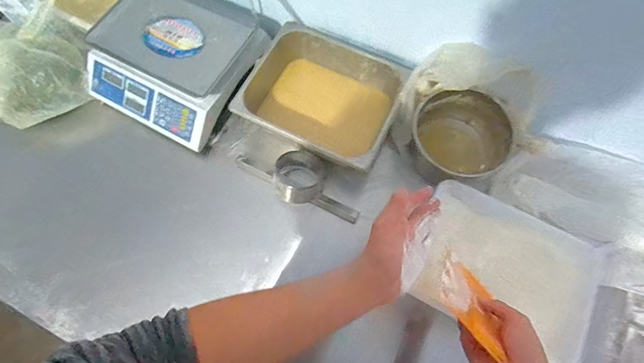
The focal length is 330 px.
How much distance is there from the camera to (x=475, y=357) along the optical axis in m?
0.423

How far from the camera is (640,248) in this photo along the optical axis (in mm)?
680

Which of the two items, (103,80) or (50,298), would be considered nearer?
(50,298)

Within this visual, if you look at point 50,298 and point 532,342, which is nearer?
point 532,342

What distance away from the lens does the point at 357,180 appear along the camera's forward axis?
74.7cm

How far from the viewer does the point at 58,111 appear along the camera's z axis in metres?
0.780

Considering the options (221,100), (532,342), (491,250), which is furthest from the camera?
(221,100)

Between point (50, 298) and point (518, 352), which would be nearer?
point (518, 352)

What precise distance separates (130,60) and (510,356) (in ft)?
2.918

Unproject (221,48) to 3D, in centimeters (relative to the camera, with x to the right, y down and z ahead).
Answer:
(-22.5, -29.8, 73.6)

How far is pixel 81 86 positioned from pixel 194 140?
0.318 meters

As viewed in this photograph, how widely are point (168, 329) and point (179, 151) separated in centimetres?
52.9

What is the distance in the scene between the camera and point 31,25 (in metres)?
0.721

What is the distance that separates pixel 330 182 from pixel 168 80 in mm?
428

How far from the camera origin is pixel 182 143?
745 millimetres

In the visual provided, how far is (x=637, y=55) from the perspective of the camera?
1.947 feet

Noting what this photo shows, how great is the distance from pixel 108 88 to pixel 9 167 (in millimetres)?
384

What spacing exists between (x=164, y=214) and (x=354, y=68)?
1.811 feet

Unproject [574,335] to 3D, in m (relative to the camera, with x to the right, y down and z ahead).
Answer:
(0.422, 0.256, 0.548)

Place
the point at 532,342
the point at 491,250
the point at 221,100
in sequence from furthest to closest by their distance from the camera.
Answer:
the point at 221,100
the point at 491,250
the point at 532,342

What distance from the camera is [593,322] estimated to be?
25.85 inches

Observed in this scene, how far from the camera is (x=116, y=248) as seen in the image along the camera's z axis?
2.398 ft

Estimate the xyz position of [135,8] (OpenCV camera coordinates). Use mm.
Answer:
(-427, -395, 753)
